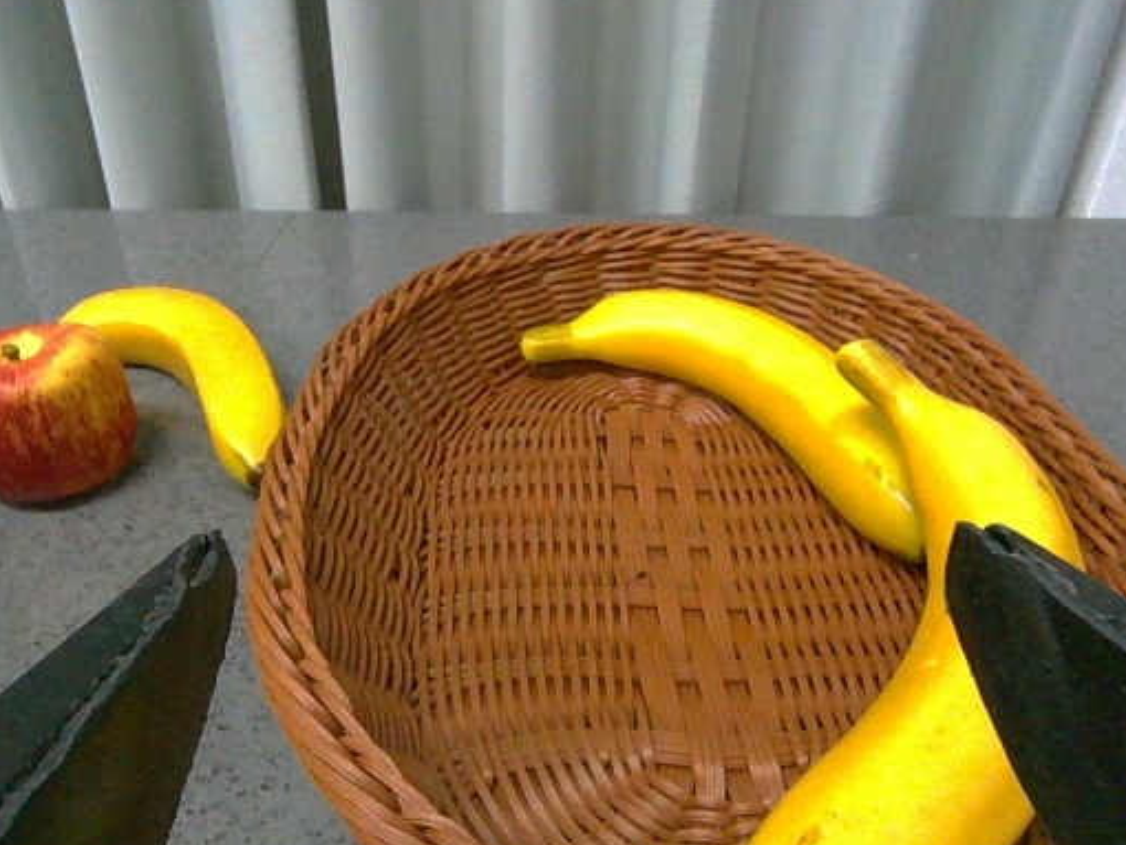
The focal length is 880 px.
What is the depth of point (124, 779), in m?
0.076
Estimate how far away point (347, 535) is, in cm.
27.4
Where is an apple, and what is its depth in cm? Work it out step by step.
Position in the image: (36, 413)
Opposite edges: (8, 327), (65, 496)
Apparent size = sqrt((65 - 8)**2 + (496 - 327)**2) = 178 px
Physical size ~ 7.1 cm
Depth = focal length * physical size / apparent size = 880 * 7.1 / 178 = 35.1 cm
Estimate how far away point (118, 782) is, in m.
0.075
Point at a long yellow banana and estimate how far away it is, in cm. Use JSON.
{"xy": [718, 343], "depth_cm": 36.9}
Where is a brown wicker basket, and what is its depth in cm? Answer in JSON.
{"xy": [566, 623], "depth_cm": 27.9}
